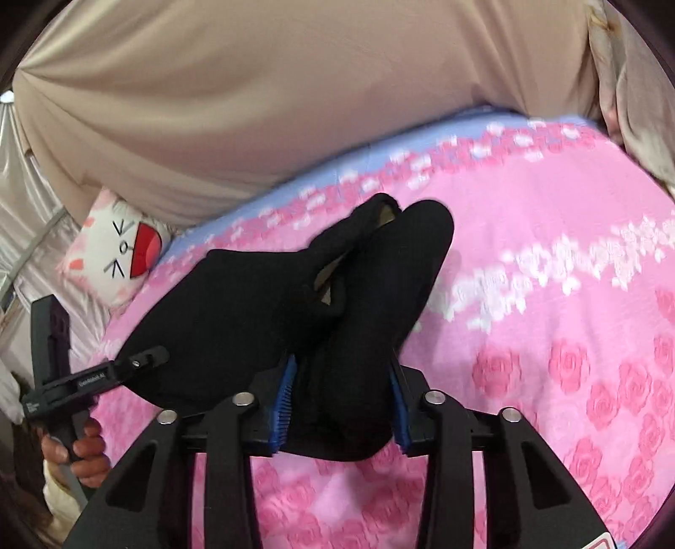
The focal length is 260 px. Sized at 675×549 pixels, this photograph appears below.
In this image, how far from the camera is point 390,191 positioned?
355mm

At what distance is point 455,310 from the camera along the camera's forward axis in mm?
192

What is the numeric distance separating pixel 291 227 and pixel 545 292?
1.208 feet

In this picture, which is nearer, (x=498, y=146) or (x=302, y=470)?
(x=302, y=470)

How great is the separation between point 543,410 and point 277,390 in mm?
158

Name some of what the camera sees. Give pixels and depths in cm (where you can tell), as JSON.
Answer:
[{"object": "white cartoon-face pillow", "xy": [118, 249], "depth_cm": 59.8}, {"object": "pants", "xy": [253, 304]}]

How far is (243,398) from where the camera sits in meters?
0.078

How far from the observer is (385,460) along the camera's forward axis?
14.1 centimetres

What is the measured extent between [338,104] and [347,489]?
49.0cm

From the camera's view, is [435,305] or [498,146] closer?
[435,305]

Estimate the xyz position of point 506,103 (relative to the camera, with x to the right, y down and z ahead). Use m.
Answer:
(0.312, -0.342, 0.326)

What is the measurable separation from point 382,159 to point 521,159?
246mm

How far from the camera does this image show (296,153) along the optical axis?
18.34 inches

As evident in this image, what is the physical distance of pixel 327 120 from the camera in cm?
39.2

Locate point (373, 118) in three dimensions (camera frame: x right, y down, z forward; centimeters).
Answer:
(6.0, -29.7, 39.3)

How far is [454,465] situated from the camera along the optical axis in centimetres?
5.0

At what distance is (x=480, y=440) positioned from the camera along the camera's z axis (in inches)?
2.55

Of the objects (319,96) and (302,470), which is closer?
(302,470)
